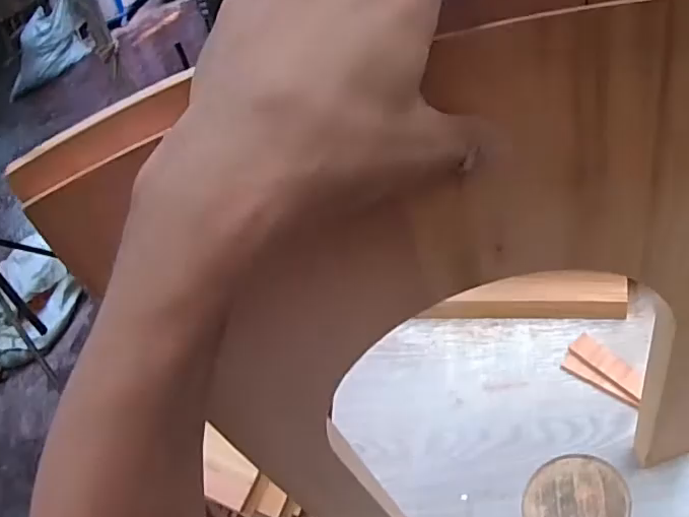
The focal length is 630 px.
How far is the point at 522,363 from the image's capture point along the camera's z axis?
2.371 ft

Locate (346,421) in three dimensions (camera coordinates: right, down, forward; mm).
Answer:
(-2, 193, 743)

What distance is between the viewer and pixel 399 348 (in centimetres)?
79.2

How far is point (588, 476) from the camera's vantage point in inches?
23.81

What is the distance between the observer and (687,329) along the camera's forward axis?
398 millimetres

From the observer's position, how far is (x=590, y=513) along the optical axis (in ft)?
1.883

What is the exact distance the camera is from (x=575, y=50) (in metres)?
0.239

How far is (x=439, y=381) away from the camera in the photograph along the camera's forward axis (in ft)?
2.439

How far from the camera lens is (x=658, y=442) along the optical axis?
52.6 centimetres

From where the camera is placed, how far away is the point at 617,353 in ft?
2.191
